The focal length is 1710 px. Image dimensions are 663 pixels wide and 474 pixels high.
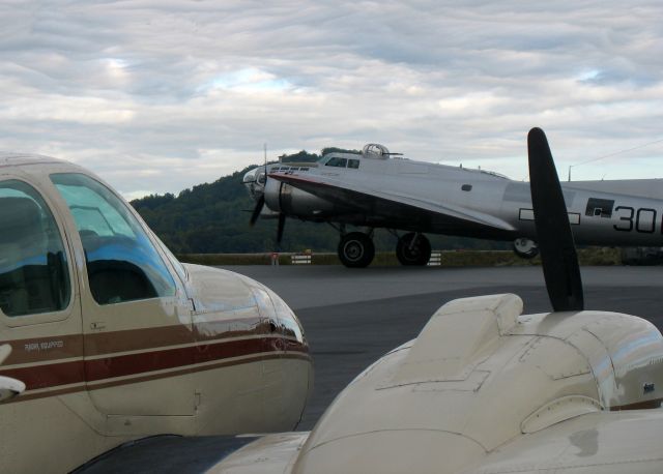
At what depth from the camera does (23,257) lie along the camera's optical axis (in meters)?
6.55

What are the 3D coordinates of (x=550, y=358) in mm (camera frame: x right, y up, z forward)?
(712, -395, 5554)

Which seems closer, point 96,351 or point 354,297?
point 96,351

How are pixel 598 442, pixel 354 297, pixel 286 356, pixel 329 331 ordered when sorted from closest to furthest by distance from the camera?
pixel 598 442 < pixel 286 356 < pixel 329 331 < pixel 354 297

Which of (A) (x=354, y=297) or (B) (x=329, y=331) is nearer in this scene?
(B) (x=329, y=331)

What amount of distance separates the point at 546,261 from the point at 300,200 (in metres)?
49.0

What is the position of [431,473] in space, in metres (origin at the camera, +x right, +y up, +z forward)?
(0.24, -0.57, 4.12)

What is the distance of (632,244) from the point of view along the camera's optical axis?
51.2 meters

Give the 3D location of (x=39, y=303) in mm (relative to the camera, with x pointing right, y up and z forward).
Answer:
(-1116, -256, 6545)

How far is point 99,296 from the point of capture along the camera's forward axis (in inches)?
281

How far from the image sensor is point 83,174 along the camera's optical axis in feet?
24.4

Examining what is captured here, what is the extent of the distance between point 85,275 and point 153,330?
22.2 inches

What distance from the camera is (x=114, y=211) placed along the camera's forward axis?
7694 mm

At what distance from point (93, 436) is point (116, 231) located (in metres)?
1.13

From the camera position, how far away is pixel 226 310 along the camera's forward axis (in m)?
8.35

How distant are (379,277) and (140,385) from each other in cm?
4006

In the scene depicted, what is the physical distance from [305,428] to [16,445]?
257 inches

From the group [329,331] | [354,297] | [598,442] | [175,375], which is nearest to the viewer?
[598,442]

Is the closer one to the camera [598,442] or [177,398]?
[598,442]

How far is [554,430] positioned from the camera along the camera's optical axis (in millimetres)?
4573

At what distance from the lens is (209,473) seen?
555cm

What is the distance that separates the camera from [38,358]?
6354mm

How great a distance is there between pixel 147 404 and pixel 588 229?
145 ft
